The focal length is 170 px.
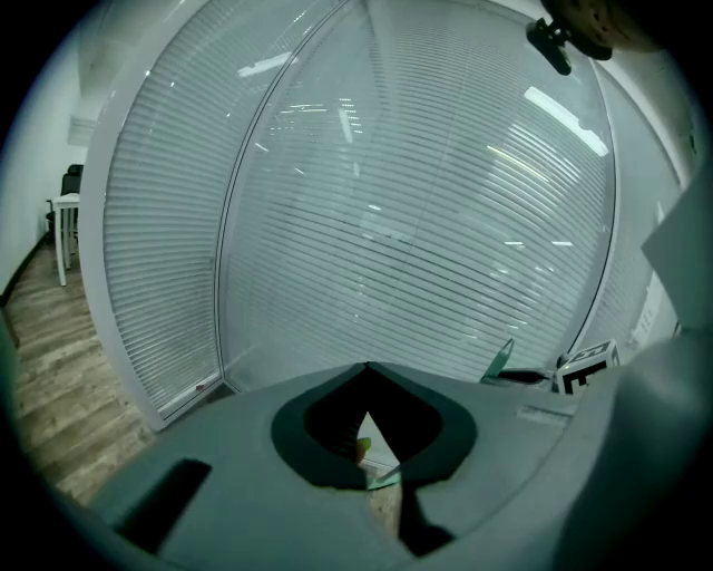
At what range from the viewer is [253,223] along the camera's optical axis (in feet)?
1.59

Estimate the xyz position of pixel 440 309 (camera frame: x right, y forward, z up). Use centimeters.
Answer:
(19.9, 40.5, -6.7)

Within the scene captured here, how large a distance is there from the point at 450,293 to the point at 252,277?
0.62 m

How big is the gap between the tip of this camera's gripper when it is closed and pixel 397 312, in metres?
0.33

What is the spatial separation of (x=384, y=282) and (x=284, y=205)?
1.219 feet

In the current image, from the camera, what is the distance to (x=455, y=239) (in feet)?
1.20

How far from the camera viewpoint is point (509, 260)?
1.114 feet

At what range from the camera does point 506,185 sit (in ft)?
1.01

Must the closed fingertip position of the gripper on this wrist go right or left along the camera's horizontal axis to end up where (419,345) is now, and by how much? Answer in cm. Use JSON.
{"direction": "right", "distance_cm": 14.8}

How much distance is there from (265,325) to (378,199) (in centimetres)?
54.8

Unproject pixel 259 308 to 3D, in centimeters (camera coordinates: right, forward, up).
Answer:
(-36.7, 53.7, -8.9)

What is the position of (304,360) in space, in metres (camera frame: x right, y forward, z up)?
(-0.200, 0.532, -0.268)

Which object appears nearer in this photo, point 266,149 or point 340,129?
point 340,129

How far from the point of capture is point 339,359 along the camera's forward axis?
0.50 metres

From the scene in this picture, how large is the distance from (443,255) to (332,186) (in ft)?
1.11

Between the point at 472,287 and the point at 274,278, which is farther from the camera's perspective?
the point at 274,278

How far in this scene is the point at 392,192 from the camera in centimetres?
38.1

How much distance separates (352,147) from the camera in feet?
1.24

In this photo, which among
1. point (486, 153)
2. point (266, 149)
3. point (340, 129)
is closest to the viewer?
point (486, 153)

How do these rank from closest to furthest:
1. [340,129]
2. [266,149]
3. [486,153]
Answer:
1. [486,153]
2. [340,129]
3. [266,149]

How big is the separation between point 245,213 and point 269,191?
0.12 m

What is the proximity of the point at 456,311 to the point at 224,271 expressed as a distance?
0.80 meters

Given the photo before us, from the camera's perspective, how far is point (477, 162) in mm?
315

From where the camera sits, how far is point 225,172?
0.43 metres

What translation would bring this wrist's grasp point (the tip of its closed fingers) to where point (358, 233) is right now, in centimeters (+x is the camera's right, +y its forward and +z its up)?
(-2.0, 30.9, 18.0)

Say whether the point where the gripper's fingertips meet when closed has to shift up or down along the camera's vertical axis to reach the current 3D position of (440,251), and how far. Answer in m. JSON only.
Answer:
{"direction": "up", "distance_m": 0.130}

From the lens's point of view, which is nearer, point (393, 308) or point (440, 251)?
point (440, 251)
